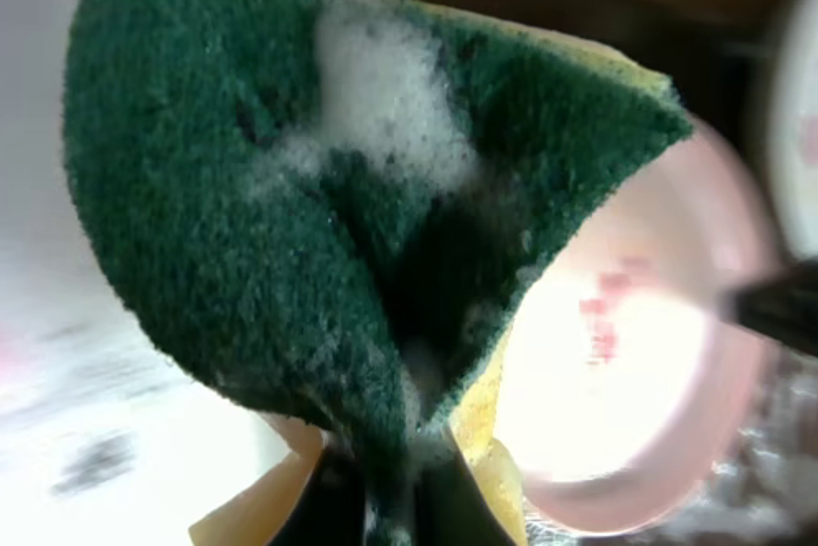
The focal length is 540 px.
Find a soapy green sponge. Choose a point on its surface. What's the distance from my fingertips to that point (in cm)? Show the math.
Where the fingertips would meet: pixel (389, 440), depth ≈ 9.5 cm
Soapy green sponge: pixel (345, 155), depth ≈ 7.3 cm
Forward = object depth − fingertip depth = 7.3 − 9.5 = -2.2 cm
Right of the fingertips ≈ -0.6 cm
Down from the fingertips ≈ -4.7 cm
Total distance = √(forward² + right² + down²) = √((-2.2)² + (-0.6)² + (-4.7)²) = 5.2 cm
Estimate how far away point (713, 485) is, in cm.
28.0
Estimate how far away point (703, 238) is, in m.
0.269
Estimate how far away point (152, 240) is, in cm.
7.1
